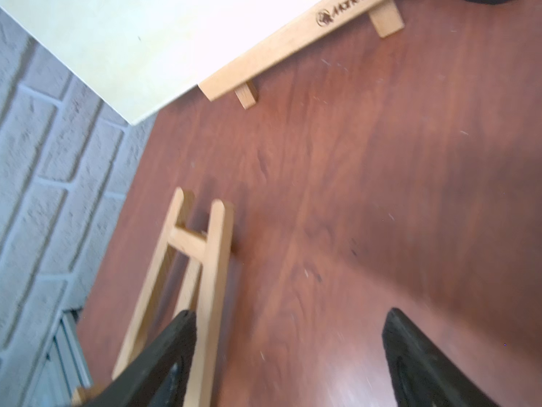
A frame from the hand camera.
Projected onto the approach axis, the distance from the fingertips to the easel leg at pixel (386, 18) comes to 16 cm.
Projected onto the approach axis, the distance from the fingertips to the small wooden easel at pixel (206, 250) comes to 11 cm.
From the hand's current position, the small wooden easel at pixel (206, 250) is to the left.
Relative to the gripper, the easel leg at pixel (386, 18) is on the right.
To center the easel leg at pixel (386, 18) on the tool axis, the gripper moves 7 cm right and 11 cm up.
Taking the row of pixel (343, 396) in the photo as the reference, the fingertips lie above it.
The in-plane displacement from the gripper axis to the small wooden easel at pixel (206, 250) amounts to 8 cm left and 6 cm down.
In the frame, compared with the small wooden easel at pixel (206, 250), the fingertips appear lower.
